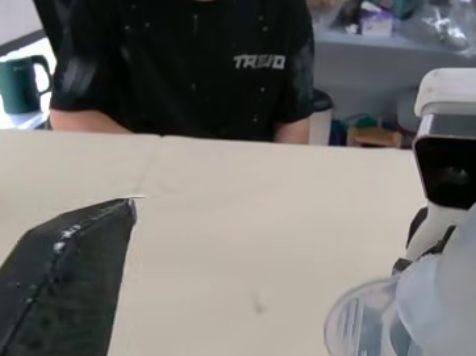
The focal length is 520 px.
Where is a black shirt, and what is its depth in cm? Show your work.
Pixel: (183, 40)
Opposite edges: (66, 29), (312, 44)
Apparent span = √((312 - 66)² + (44 - 29)²) = 246 px
Physical span ≈ 43.1 cm
Distance = focal length · physical span / apparent span = 520 · 43.1 / 246 = 91.1 cm
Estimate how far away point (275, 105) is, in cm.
97.9
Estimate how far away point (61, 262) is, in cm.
7.0
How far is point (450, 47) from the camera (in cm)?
145.9
